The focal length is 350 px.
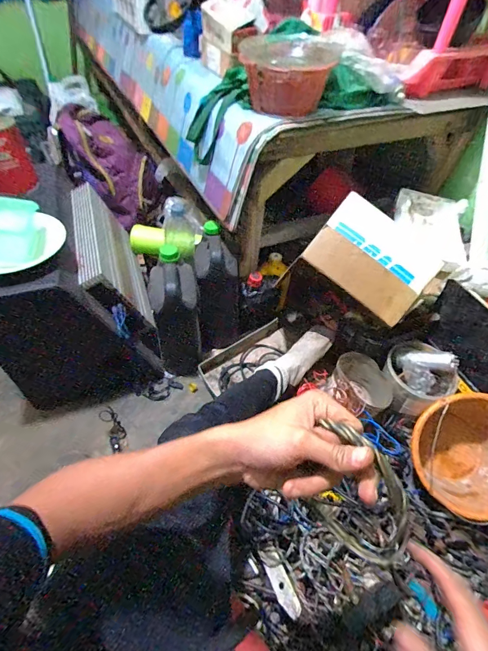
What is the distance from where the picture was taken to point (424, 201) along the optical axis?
41.70 inches

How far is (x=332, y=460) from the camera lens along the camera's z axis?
0.253 meters

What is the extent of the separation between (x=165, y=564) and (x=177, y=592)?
42 millimetres

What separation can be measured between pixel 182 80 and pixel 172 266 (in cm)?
50.1

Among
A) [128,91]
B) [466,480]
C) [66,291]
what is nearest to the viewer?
[66,291]

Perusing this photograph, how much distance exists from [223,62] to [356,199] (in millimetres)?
486

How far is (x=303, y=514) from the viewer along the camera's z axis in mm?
688

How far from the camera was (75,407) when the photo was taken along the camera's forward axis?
91.0 centimetres

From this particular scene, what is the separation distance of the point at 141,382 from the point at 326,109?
0.809 meters

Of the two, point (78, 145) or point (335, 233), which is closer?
point (335, 233)

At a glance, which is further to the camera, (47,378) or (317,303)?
(317,303)

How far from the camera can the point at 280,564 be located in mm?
636

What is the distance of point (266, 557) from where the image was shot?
2.137 ft

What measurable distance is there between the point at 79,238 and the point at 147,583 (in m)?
0.693

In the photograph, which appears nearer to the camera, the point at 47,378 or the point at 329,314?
the point at 47,378

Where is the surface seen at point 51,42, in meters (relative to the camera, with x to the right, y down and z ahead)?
(-0.909, -1.337, 1.632)

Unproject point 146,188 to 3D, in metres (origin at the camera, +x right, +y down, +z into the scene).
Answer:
(-0.335, -0.470, 1.185)

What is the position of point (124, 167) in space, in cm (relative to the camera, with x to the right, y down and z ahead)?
(-37.7, -50.0, 109.3)

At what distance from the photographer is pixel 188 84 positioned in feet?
2.965

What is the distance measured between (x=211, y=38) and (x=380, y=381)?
3.247 feet

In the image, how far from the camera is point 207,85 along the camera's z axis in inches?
36.50

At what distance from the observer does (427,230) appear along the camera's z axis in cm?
101.2

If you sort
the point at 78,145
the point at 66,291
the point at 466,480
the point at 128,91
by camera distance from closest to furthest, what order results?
the point at 66,291, the point at 466,480, the point at 78,145, the point at 128,91
